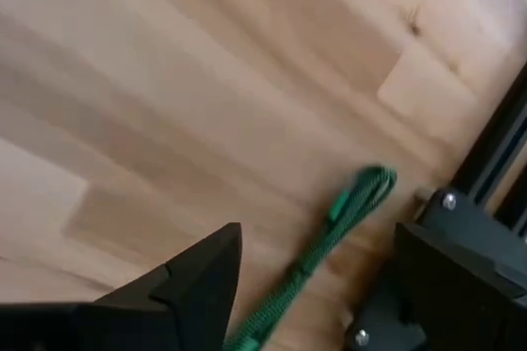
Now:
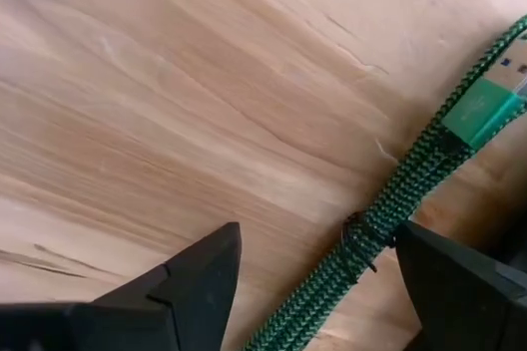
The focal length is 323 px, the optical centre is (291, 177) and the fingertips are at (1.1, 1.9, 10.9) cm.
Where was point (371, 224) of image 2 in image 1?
[303, 267]
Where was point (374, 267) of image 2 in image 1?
[302, 296]
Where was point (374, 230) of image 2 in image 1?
[304, 271]
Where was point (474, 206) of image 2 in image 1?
[365, 260]
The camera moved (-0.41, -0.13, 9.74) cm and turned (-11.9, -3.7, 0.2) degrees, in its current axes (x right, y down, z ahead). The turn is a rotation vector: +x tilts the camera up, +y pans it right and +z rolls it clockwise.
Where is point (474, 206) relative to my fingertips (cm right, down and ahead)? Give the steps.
Match in image 1: (365, 260)
Lens distortion: small
Corrected for the turn = (365, 260) rotated by (11.9, 3.7, -0.2) degrees = (385, 192)
Disparity in x = 385 - 474 = -89 px
Pixels from centre = 385 - 291 = 94 px
Depth = (focal length × move right - pixels from centre × move ahead) / disparity = (323 × (-0.41) - 94 × 9.74) / (-89) = (-132.43 - 915.56) / (-89) = -1047.99 / (-89) = 11.8 cm
Right of the camera = (x - centre x) × depth / focal length = (474 - 291) × 11.8 / 323 = 6.7 cm
Down from the camera = (y - centre y) × depth / focal length = (206 - 177) × 11.8 / 323 = 1.1 cm
Offset = (right, down, depth) - fingertips = (6.7, 1.1, 11.8) - (1.1, 1.9, 10.9) = (5.6, -0.8, 0.9) cm
Between the fingers? no
